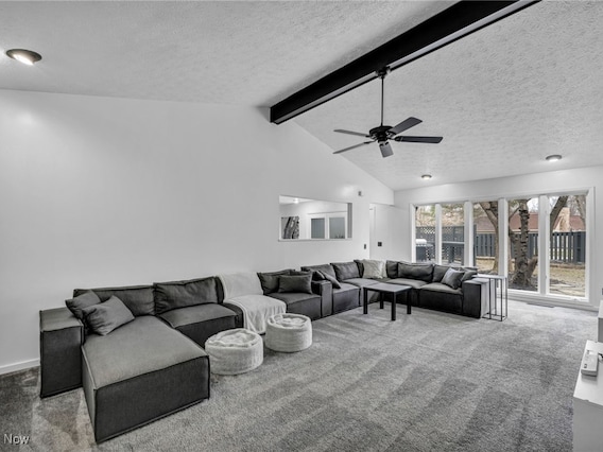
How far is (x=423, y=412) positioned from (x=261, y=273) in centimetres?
326

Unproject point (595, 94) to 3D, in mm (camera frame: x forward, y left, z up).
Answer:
(3490, -3390, 1513)

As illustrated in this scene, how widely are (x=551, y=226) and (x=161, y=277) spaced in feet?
22.8

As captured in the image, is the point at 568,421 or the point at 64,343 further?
the point at 64,343

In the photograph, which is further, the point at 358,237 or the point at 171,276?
the point at 358,237

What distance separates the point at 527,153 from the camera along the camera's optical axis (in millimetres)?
5112

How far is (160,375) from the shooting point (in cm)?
239

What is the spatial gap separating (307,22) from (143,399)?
129 inches

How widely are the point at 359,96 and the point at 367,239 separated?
3730 mm

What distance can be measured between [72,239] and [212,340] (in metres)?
1.96

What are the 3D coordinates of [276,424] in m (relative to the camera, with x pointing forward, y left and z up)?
(2.29, 0.18, -1.46)

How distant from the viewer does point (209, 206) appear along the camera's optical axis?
15.3 ft

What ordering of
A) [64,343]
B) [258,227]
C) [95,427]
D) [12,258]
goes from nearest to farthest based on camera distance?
[95,427] → [64,343] → [12,258] → [258,227]

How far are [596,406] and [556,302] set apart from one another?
5167 millimetres

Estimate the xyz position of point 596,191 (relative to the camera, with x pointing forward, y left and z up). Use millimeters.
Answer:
(5223, -5093, 596)

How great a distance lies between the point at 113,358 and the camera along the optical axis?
8.09 feet

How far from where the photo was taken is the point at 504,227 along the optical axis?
6419mm

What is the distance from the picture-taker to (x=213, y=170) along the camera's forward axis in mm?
4711

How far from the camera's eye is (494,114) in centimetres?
421

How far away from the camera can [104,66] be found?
9.84ft

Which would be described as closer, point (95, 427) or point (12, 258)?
point (95, 427)

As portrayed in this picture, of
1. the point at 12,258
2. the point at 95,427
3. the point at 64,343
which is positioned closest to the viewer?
the point at 95,427

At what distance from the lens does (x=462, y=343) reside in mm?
3863
